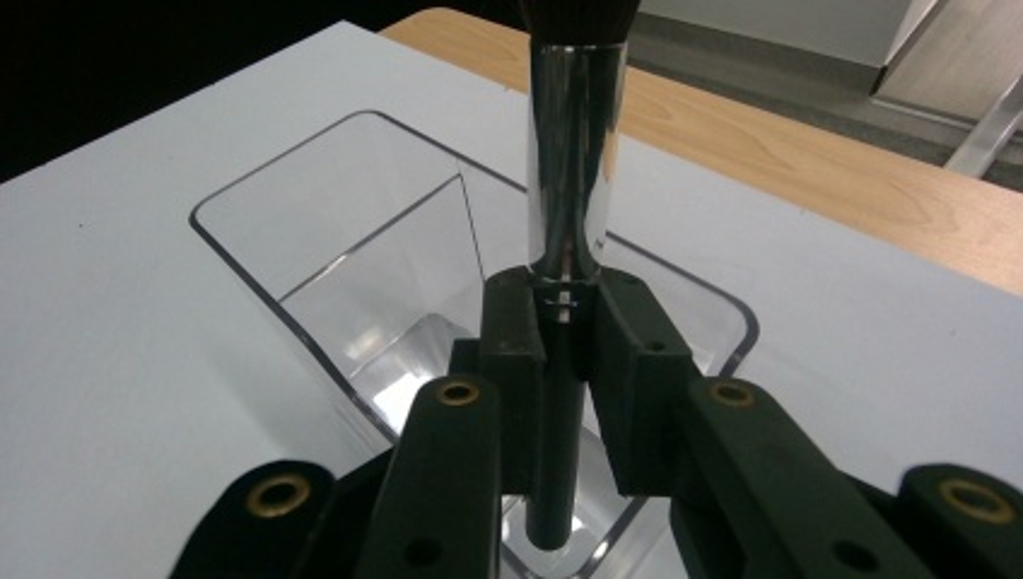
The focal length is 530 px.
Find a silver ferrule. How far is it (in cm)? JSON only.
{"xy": [577, 73], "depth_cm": 7.6}
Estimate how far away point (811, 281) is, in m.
0.224
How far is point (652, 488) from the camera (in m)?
0.078
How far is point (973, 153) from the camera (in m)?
1.194
